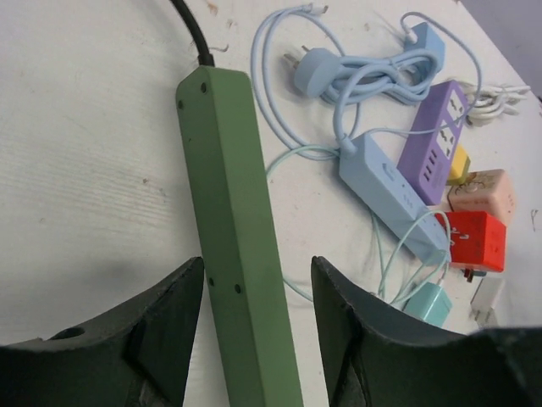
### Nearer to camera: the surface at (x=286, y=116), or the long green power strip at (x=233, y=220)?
It looks like the long green power strip at (x=233, y=220) is nearer.

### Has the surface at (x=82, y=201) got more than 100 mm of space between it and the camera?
yes

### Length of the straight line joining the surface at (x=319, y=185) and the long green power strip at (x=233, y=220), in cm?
Close to 12.3 cm.

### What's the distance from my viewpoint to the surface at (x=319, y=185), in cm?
28.5 cm.

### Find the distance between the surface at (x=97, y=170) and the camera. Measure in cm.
18.2 cm, roughly.

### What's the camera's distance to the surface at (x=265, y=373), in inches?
The camera is 7.4 in from the surface at (x=265, y=373).

